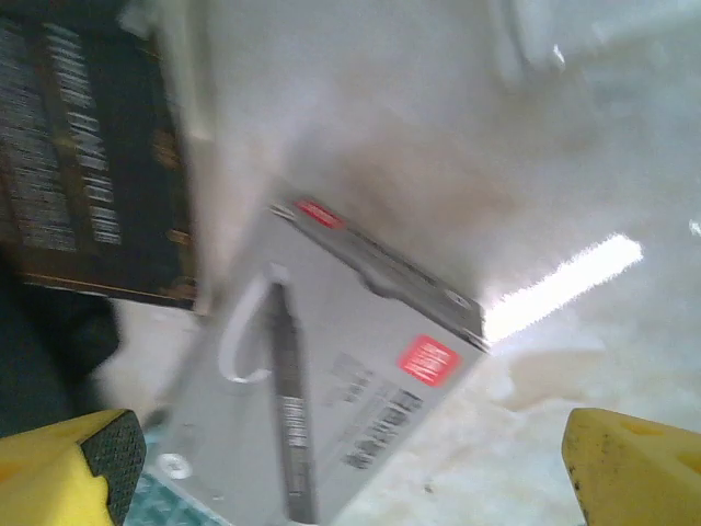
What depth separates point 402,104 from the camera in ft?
0.498

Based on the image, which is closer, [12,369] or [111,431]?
[111,431]

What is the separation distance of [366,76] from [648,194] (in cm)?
10.4

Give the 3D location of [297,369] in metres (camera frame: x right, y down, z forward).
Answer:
(-0.019, 0.037, 0.157)

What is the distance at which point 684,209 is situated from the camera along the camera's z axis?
0.141 meters

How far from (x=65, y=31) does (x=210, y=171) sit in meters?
0.069

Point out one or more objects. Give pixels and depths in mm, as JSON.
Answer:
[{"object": "grey box", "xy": [329, 399], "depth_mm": 158}]

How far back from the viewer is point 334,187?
0.168 meters

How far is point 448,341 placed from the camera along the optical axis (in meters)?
0.139

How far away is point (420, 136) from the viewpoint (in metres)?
0.154

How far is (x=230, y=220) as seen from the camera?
184 mm

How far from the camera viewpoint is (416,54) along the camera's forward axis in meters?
0.146

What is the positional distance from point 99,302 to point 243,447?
0.104 metres

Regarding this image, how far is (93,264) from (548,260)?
19.5cm

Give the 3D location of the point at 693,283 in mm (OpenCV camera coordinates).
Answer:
(119, 5, 148)

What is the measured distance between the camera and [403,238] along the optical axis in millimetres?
168

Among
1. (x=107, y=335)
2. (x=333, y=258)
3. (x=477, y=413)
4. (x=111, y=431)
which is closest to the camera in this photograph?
(x=111, y=431)

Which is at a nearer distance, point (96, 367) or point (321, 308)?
point (321, 308)
